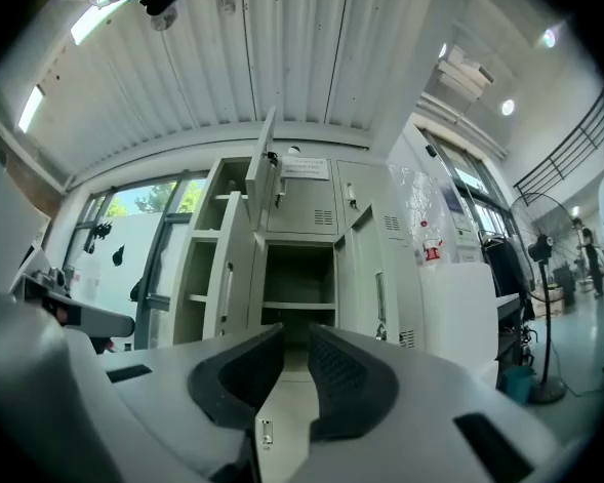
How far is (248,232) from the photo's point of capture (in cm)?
40.2

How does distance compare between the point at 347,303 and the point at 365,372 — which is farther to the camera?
the point at 347,303

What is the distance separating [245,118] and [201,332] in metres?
1.93

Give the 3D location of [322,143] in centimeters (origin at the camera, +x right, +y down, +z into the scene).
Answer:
(22.2, -105.6, 151.6)

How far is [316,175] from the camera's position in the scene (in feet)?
2.19

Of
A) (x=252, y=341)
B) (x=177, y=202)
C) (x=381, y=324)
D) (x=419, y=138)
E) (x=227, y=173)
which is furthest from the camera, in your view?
(x=419, y=138)

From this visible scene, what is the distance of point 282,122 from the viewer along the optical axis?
4.697ft

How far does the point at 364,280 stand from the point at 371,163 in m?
0.68

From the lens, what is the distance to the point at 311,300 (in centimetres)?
81.0

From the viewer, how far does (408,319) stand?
44.2 centimetres

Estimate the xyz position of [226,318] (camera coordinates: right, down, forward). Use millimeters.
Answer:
(-138, 140, 248)

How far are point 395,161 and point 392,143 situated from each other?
0.740ft

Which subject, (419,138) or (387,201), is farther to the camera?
(419,138)

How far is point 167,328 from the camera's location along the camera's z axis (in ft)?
1.24

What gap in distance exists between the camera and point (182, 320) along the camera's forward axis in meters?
0.43

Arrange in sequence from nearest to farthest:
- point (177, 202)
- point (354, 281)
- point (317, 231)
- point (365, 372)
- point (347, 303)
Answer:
1. point (365, 372)
2. point (354, 281)
3. point (347, 303)
4. point (317, 231)
5. point (177, 202)

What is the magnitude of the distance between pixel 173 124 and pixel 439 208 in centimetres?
263.6

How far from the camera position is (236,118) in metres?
1.36

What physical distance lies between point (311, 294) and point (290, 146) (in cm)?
143.0

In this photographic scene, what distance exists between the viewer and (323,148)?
1.48 meters

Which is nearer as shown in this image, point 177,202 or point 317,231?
point 317,231

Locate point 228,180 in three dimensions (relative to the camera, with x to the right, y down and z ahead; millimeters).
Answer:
(-413, -344, 799)

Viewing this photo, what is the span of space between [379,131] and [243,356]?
6.186 ft
